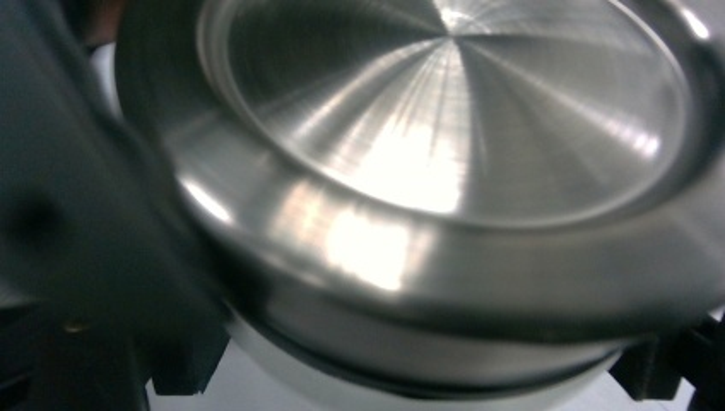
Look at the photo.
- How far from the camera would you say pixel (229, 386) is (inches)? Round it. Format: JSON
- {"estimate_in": 6}
